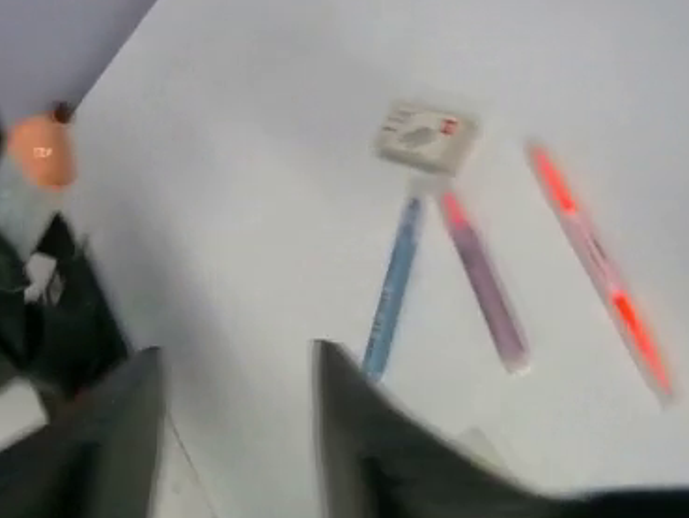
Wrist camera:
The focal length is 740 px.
Operator: Can you tell if the spot at [407, 178] is more than 110 cm away from the camera?
A) No
B) Yes
Robot: A
Operator: I'm wondering how far the spot at [484, 371] is from the spot at [460, 294].
A) 9.4 cm
B) 4.4 cm
Robot: B
Operator: Between the spot at [51, 197] and the spot at [665, 371], what's closest to the camera?
A) the spot at [51, 197]
B) the spot at [665, 371]
Robot: A
Operator: Distance from camera: which is greater, the spot at [460, 294] or the spot at [234, 51]?
A) the spot at [234, 51]
B) the spot at [460, 294]
Robot: A
Operator: How far does the camera sit from the spot at [484, 371]?
A) 23.5 cm
B) 59.1 cm
C) 37.3 cm
Robot: C
Operator: The spot at [544, 311] — depth?
A) 36.6 cm
B) 18.9 cm
Robot: A
